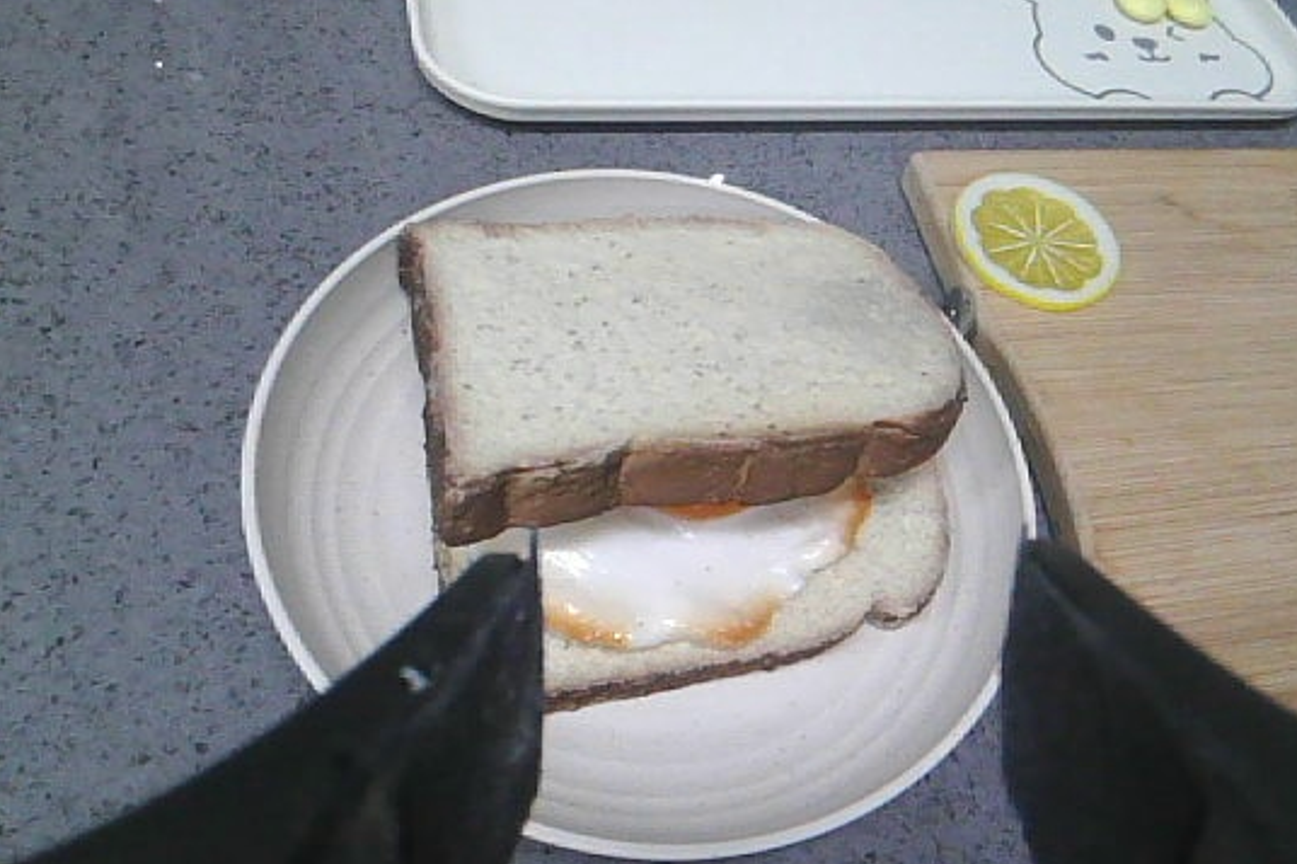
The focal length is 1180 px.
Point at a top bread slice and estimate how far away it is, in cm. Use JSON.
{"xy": [613, 361], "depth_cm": 28.7}
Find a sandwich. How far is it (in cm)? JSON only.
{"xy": [710, 405], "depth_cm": 28.2}
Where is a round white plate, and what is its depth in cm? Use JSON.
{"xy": [758, 761], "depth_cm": 27.9}
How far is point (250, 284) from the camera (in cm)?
33.5
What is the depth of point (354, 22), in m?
0.410
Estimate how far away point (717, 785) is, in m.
0.272
